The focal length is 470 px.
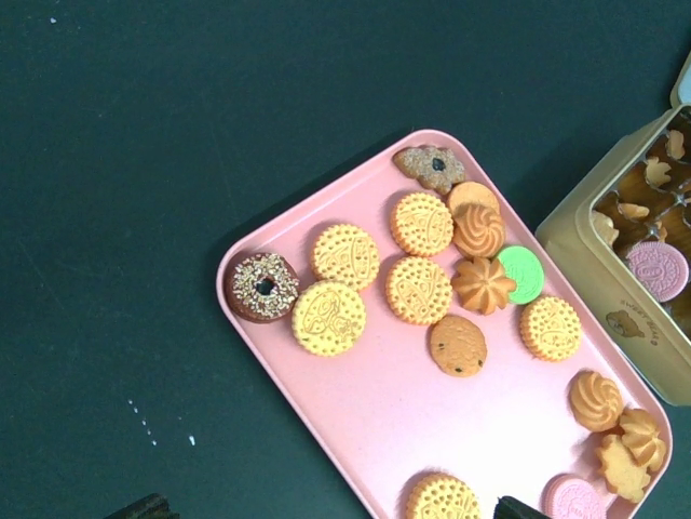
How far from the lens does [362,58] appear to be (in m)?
0.373

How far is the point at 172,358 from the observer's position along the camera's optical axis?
0.898ft

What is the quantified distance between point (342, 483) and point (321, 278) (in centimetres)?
12.6

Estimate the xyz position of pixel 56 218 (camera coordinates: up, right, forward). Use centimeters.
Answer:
(2.4, -17.3, 27.5)

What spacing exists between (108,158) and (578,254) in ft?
1.067

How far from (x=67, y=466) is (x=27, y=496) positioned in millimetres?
22

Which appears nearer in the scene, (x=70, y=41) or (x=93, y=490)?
(x=93, y=490)

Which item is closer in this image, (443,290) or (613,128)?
(443,290)

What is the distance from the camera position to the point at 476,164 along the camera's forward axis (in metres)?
0.358

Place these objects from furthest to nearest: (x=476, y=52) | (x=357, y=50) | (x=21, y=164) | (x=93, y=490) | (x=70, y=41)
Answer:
(x=476, y=52) → (x=357, y=50) → (x=70, y=41) → (x=21, y=164) → (x=93, y=490)

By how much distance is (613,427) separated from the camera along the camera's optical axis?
0.340 m

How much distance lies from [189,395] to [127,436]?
0.127 feet

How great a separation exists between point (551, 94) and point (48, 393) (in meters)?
0.447

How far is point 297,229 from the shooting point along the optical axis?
1.034ft

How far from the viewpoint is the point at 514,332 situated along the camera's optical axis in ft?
1.131

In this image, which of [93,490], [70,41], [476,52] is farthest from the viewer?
[476,52]

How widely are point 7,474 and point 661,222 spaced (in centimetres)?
45.7

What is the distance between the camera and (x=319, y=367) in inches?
11.62

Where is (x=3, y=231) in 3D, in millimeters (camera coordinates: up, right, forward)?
(16, -198, 265)

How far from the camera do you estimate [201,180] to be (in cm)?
30.8

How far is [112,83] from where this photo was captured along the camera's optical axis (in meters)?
0.308

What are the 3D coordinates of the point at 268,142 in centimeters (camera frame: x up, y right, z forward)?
(8.2, -5.4, 32.9)

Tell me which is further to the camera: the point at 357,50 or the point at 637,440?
the point at 357,50
